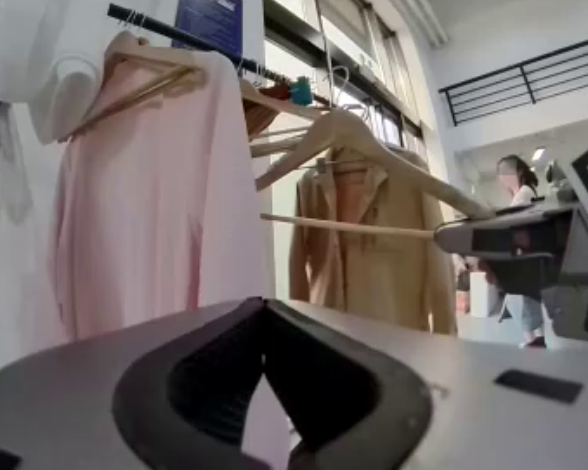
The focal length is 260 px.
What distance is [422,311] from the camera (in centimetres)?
72.7

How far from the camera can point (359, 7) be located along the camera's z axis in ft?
10.479

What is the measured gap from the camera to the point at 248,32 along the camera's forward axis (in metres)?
0.903

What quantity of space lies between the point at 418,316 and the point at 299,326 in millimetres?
750

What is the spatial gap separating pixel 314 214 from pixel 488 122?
176.40 inches

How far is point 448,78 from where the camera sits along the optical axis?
151.72 inches

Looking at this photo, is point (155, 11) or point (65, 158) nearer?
point (65, 158)

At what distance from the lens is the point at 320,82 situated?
6.152 ft

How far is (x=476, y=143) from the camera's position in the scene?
3.733 metres

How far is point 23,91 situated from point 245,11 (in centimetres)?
109.9

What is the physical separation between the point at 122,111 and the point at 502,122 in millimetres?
5131

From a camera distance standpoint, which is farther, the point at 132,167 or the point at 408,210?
the point at 408,210

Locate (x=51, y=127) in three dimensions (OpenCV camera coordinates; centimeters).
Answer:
(-33.4, -13.1, 24.9)

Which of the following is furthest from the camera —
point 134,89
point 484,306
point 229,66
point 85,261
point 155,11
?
point 484,306

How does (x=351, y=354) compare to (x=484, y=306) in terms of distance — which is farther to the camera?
(x=484, y=306)

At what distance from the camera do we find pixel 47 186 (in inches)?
17.34

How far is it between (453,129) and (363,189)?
4.289 metres

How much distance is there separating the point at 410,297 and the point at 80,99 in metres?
0.845

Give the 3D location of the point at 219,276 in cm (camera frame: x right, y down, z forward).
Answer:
(-6.4, 3.8, 22.7)

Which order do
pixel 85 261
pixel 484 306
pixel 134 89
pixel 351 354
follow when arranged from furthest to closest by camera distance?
pixel 484 306 > pixel 85 261 > pixel 134 89 > pixel 351 354

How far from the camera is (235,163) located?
0.781 feet

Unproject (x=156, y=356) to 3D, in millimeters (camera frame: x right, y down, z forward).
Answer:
(-37, 36, 69)

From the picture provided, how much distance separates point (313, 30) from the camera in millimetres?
1695
